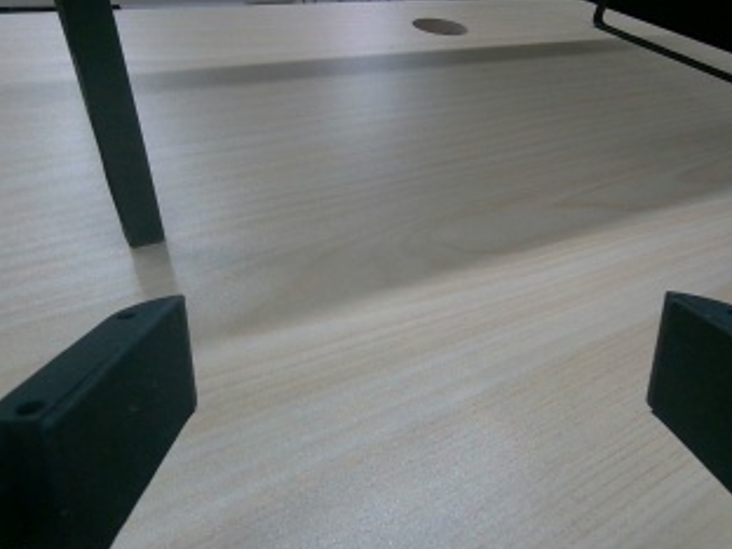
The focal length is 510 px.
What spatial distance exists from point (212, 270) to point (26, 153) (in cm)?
15.8

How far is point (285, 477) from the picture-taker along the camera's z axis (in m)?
0.162

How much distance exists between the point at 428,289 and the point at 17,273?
18.0 centimetres

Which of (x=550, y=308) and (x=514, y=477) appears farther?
(x=550, y=308)

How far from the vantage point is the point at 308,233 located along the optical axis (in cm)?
26.2

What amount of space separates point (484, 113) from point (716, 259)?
0.200m

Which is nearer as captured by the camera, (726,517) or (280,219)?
(726,517)

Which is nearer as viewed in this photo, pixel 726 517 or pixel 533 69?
pixel 726 517

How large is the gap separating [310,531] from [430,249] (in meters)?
0.149

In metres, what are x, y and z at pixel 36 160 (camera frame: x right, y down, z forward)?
(-0.188, -0.065, 0.294)

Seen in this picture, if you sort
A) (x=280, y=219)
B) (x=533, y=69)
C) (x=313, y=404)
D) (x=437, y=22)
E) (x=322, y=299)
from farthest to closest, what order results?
(x=437, y=22) > (x=533, y=69) > (x=280, y=219) > (x=322, y=299) > (x=313, y=404)

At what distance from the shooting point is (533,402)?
0.191 m

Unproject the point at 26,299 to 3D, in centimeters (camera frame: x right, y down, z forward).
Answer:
(-14.0, 1.0, 21.2)

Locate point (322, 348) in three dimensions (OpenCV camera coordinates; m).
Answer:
(-0.017, 0.029, 0.203)

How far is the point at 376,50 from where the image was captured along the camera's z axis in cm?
49.7

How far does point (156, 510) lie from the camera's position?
150mm

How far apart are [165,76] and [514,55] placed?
0.345 m

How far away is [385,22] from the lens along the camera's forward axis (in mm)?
578

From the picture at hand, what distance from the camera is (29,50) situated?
0.416 meters

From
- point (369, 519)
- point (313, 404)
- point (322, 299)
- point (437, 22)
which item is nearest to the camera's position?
point (369, 519)

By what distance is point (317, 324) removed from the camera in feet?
0.701

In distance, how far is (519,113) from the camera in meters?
0.407

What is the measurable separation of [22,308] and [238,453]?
0.115 m
